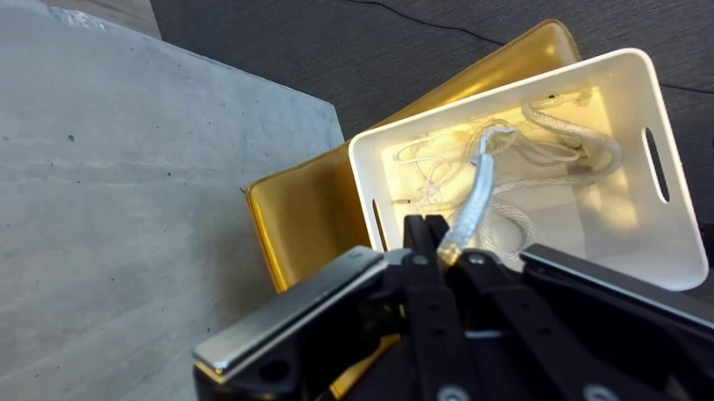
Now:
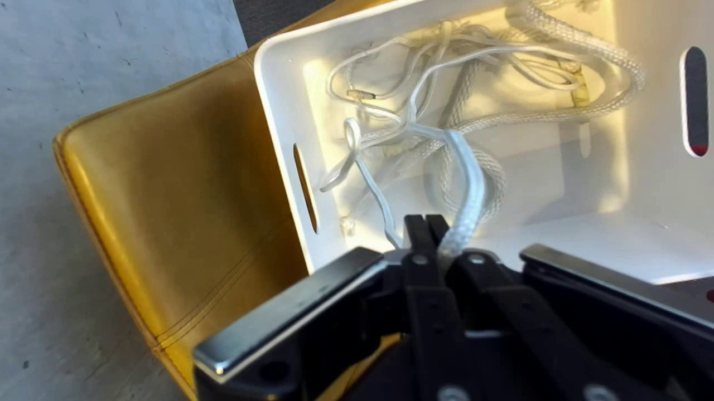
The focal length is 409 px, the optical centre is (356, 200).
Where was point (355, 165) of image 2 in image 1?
hidden
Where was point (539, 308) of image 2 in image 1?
on the gripper
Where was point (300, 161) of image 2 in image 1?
[377, 211]
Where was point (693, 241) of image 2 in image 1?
[674, 267]
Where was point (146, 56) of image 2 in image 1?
[277, 150]
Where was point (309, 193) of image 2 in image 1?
[384, 235]
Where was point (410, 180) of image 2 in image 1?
hidden
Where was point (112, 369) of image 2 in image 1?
hidden
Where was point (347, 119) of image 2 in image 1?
[411, 185]
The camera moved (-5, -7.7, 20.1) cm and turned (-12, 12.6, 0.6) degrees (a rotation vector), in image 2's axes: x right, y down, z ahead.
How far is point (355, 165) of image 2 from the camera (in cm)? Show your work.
Match in image 1: hidden, so can't triangulate
Estimated depth ≈ 52.5 cm
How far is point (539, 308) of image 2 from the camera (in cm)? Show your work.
Match in image 1: it moves with the camera, so can't triangulate
Estimated depth ≈ 10.0 cm
